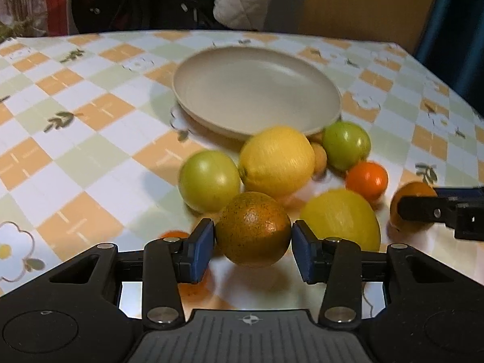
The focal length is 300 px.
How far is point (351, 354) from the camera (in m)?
0.05
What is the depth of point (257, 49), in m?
0.41
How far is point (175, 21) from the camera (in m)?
1.13
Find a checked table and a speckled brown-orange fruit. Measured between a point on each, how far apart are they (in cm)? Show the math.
Checked table: pixel (57, 164), depth ≈ 24.3 cm
Speckled brown-orange fruit: pixel (252, 228), depth ≈ 14.5 cm
Offset in the image plane ≈ 18.6 cm
Depth offset = 24.3 - 14.5 = 9.8 cm
Straight-line distance = √(offset in the image plane² + depth offset²) = √(18.6² + 9.8²) = 21.0 cm
